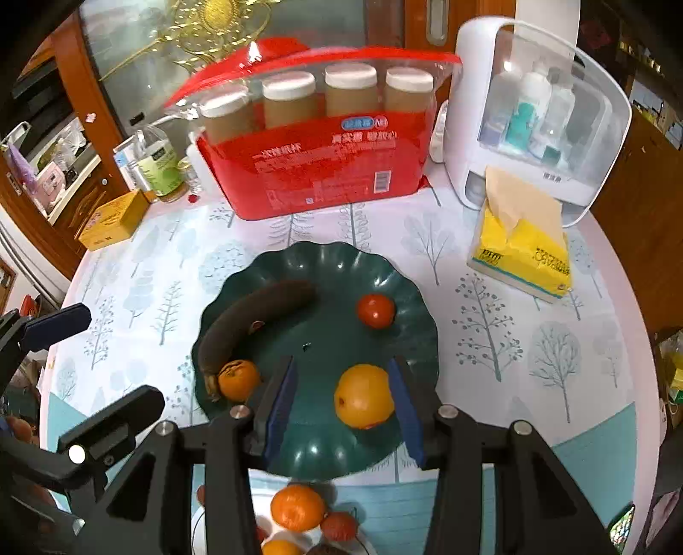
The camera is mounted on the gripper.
will need to grip the red tomato at 375,311, how wide is it
Reply in plain English. Answer: The width of the red tomato at 375,311 is 1.4 inches.
For this image, determine the depth of the tangerine at 238,378. Reply in plain English. Answer: Relative to the camera, the tangerine at 238,378 sits at a depth of 8.1 inches.
What's the length of the vector from the tangerine at 238,378 to the scalloped bowl at 325,338? Reply in plain English. Answer: A straight line from the tangerine at 238,378 to the scalloped bowl at 325,338 would be 3.6 inches long.
